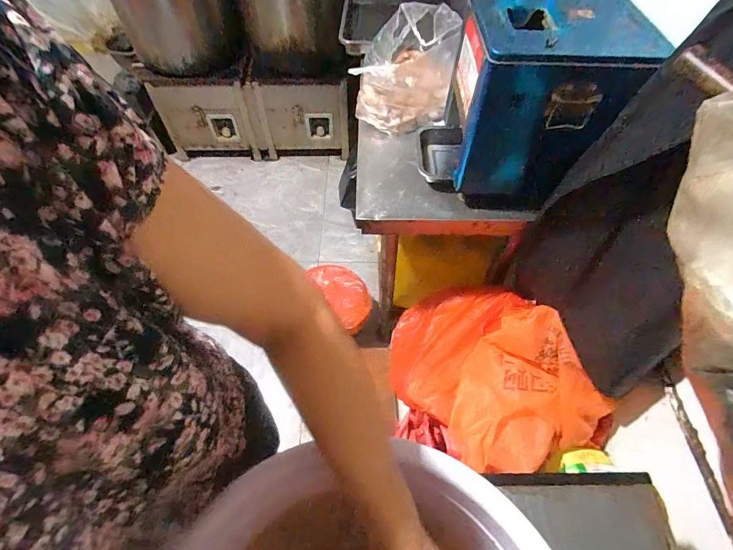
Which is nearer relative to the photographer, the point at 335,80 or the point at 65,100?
the point at 65,100

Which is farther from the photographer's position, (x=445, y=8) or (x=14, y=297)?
(x=445, y=8)

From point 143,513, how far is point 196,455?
43mm

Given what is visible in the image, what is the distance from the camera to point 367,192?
87.7 cm

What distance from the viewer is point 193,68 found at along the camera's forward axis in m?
2.010

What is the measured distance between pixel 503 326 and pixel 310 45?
5.515ft

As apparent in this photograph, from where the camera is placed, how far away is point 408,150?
0.960 m

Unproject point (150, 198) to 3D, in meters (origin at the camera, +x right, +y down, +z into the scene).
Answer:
(-0.122, -0.043, 0.209)

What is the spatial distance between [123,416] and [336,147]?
85.40 inches

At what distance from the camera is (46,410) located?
17.8cm

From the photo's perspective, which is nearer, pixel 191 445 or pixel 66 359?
pixel 66 359

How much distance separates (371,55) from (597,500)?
4.092ft

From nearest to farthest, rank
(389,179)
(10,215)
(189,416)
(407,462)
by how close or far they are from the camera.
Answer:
(10,215) < (189,416) < (407,462) < (389,179)

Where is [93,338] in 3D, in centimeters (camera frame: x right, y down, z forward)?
(-14.0, 3.2, 19.0)

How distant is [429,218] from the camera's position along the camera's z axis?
0.820 metres

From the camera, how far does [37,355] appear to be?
0.170m

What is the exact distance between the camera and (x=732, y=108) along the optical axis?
0.216 meters

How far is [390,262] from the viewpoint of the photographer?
1062 mm

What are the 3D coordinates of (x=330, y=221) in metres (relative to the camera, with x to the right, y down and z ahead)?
(-0.188, -0.285, 1.963)

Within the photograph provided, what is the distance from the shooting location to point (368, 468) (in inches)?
12.96

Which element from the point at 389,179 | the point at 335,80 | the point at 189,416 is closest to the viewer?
the point at 189,416

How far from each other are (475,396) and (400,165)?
0.588 m

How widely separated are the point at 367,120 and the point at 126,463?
96.4cm
